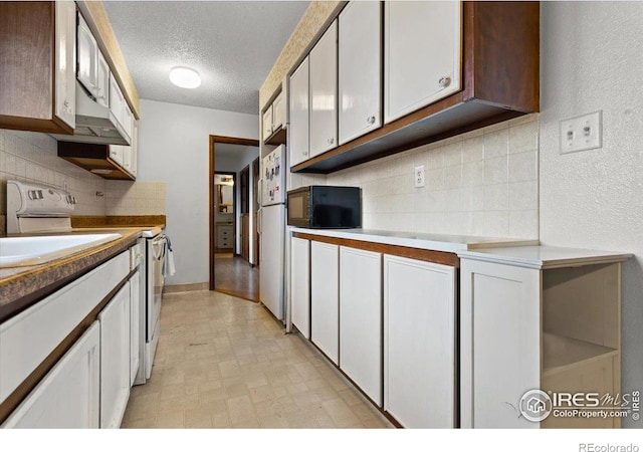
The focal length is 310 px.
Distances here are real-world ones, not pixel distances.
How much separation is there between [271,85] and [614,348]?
3138 mm

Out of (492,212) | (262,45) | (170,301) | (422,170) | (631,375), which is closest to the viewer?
(631,375)

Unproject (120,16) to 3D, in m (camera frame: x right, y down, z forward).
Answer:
(-1.48, -1.54, 2.27)

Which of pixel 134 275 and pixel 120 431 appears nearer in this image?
pixel 120 431

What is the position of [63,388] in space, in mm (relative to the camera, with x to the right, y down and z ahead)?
(-587, 369, 702)

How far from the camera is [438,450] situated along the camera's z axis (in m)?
0.72

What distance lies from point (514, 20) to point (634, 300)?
0.97m

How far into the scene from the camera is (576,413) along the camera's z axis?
829 mm

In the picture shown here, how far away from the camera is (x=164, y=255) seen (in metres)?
2.65

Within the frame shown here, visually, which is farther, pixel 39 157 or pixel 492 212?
pixel 39 157

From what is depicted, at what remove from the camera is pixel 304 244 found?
7.33ft

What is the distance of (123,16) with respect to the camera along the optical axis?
7.43ft

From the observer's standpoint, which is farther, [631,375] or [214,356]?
[214,356]

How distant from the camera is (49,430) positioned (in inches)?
24.6

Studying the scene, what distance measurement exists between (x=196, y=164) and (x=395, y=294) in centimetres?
358

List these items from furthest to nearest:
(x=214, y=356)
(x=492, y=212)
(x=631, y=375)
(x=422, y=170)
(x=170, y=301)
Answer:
(x=170, y=301) → (x=214, y=356) → (x=422, y=170) → (x=492, y=212) → (x=631, y=375)

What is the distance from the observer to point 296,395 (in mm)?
1627

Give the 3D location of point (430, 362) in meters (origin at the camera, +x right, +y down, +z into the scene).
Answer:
(0.39, 0.48, 1.09)

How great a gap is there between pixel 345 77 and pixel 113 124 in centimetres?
139

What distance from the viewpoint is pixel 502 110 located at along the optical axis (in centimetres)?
117

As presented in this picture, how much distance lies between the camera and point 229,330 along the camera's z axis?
2596mm

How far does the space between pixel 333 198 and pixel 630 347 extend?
155 cm

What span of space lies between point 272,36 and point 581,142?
237 cm
